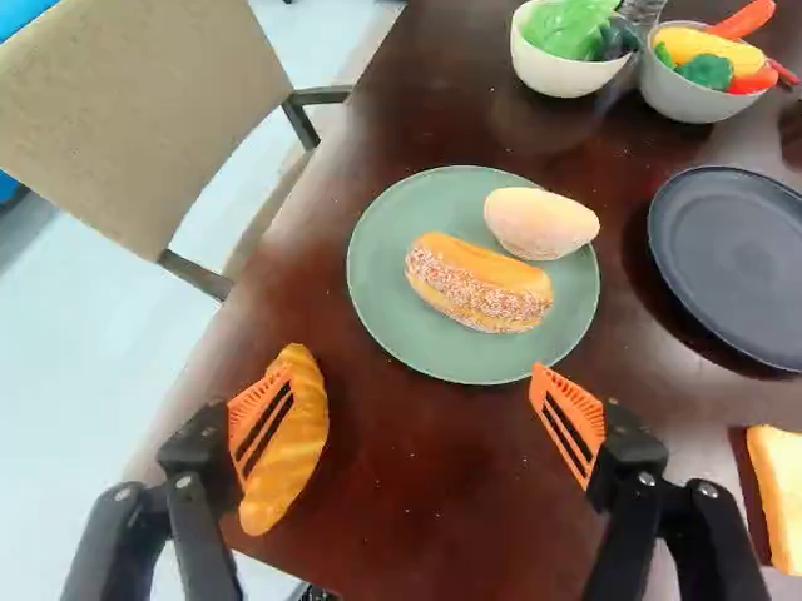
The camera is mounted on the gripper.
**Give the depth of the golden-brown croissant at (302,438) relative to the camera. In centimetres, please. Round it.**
23 centimetres.

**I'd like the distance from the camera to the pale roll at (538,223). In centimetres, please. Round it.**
29 centimetres.

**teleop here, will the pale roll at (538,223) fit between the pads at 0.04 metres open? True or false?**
False.

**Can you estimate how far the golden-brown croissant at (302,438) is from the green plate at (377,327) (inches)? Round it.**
4 inches.

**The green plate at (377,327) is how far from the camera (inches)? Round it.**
11 inches.

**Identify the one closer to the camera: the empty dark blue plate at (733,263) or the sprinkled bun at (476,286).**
The sprinkled bun.

